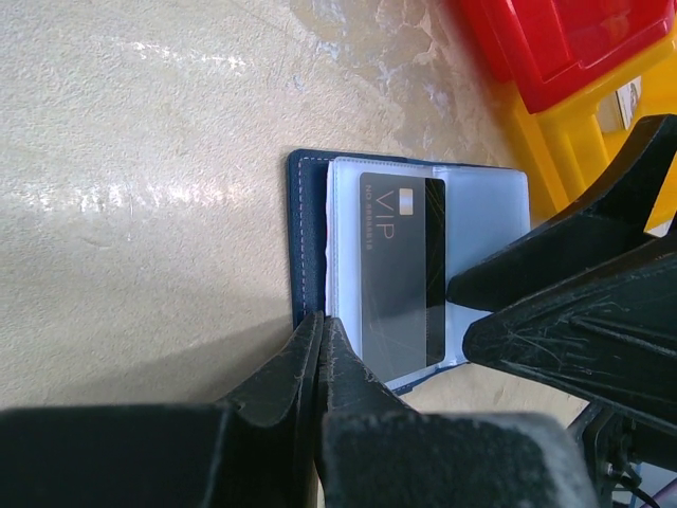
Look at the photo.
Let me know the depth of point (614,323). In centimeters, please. 13.1
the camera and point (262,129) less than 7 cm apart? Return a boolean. false
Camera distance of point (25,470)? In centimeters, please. 3.0
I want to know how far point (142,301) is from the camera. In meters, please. 0.116
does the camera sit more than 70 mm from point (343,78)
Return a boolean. true
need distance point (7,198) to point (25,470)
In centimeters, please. 9.1
